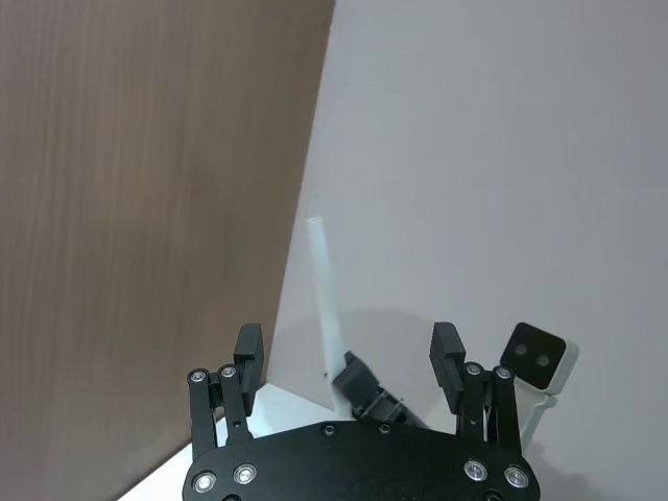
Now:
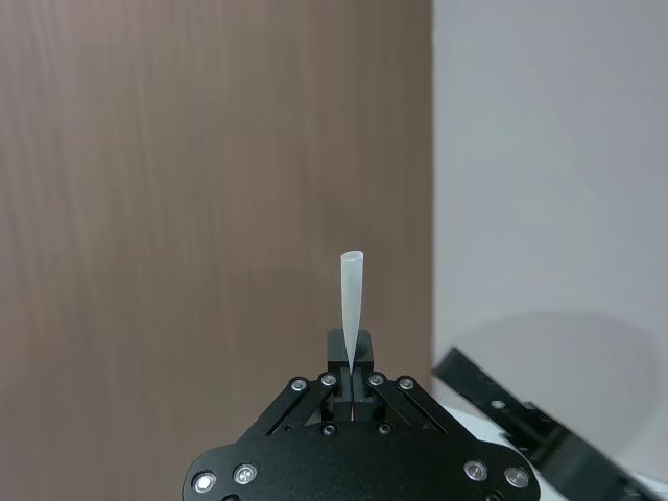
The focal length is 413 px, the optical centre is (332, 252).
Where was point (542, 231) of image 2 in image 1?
[385, 239]
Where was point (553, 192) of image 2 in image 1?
[400, 208]
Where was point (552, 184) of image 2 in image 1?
[400, 201]
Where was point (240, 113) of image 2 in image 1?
[124, 55]
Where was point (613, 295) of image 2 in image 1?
[428, 302]
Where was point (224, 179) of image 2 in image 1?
[93, 121]
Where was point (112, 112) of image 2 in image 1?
out of view
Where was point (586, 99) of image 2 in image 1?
[438, 137]
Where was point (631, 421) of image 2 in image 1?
[422, 404]
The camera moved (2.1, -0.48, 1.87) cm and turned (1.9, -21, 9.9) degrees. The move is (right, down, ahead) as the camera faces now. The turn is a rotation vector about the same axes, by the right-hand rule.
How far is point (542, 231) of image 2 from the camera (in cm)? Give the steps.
Match in image 1: (385, 239)
Lens distortion: small
With the camera's turn undone = (385, 239) rotated by (-1.9, 21, -9.9) degrees = (551, 228)
Parallax in x = 551 − 542 = 9 px, too small to triangulate
Estimated depth ≈ 62.0 cm
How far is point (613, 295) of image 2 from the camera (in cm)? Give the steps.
Match in image 1: (428, 302)
Lens distortion: small
With the camera's turn undone = (428, 302) rotated by (-1.9, 21, -9.9) degrees = (622, 291)
Parallax in x = 622 − 613 = 9 px, too small to triangulate
Estimated depth ≈ 57.8 cm
